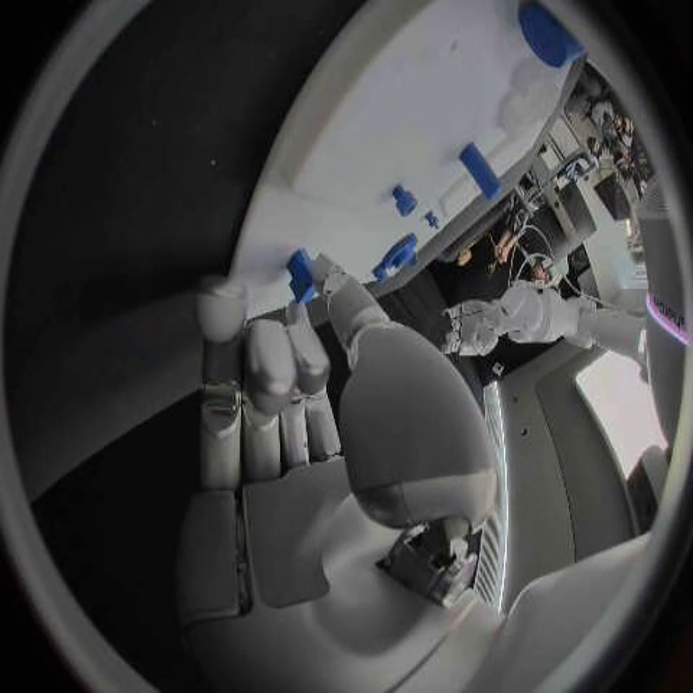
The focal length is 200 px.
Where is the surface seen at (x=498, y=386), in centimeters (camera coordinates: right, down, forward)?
(250.2, 50.3, 247.5)

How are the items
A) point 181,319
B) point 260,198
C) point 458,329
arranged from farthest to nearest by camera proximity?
point 458,329
point 181,319
point 260,198

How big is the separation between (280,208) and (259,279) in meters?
0.050

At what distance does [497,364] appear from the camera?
2.565 m

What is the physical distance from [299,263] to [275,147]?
61 mm

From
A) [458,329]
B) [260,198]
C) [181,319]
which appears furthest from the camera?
[458,329]

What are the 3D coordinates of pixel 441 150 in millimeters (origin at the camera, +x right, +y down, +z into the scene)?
(66, -103, 93)

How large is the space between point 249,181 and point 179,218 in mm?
33

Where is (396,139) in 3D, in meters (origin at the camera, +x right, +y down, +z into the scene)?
(0.026, -0.079, 0.070)

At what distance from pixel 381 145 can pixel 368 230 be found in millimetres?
87

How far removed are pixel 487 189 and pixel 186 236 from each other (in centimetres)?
19.2

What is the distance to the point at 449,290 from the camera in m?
2.607

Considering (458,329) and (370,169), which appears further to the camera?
(458,329)

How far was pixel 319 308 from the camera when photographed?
0.275m

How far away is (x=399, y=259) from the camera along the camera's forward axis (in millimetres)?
255

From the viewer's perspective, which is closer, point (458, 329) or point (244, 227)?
point (244, 227)

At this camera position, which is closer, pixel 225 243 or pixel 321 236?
pixel 225 243

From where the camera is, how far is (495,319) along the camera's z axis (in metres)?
0.337

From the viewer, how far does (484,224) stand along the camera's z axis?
3.552 ft

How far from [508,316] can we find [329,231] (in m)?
0.401

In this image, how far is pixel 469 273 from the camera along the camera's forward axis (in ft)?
7.981

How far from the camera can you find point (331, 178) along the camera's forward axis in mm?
75

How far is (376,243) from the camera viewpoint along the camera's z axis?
0.627 ft
